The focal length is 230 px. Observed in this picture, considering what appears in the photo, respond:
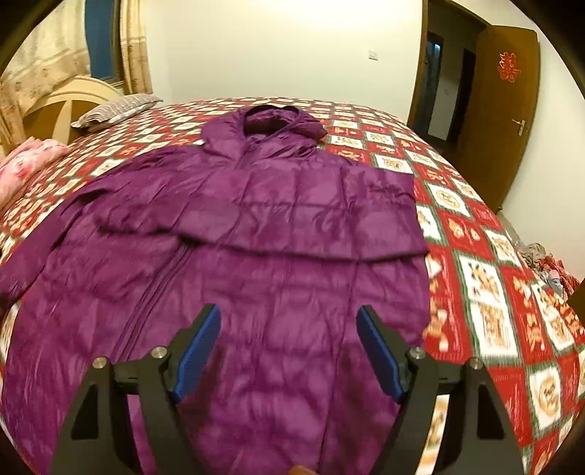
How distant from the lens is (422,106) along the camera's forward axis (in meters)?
2.383

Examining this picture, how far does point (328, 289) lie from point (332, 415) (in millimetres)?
92

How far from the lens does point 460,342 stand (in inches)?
5.36

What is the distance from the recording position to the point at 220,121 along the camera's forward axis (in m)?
0.378

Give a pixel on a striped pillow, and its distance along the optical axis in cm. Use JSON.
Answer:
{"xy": [117, 110], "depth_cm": 85.7}

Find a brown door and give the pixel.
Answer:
[504,110]

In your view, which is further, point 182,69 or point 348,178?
point 182,69

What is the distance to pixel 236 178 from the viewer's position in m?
0.275

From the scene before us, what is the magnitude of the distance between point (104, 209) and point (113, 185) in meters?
0.069

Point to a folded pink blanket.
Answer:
(25, 164)

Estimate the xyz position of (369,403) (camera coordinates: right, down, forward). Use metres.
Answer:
(0.053, 0.097, 0.108)

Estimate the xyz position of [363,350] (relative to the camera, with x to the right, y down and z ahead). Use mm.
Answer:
(52, 68, 133)

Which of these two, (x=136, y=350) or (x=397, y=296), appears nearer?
(x=136, y=350)

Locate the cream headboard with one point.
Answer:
(73, 95)

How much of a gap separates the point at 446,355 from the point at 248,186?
0.889 feet

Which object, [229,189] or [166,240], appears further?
[229,189]

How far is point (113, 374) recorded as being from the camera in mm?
56

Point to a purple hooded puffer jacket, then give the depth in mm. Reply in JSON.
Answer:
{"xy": [292, 205], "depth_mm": 234}

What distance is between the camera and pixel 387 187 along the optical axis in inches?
10.09

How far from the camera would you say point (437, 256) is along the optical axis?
0.208 m

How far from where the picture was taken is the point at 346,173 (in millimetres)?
274

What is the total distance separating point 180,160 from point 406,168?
415mm
